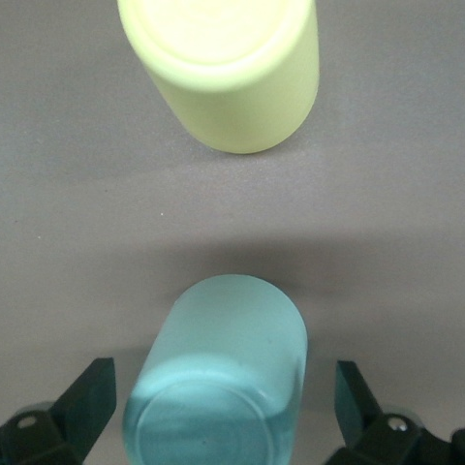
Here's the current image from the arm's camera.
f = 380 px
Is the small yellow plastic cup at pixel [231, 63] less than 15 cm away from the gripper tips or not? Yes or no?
Yes
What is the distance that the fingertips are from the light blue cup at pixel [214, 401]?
Approximately 2.0 in
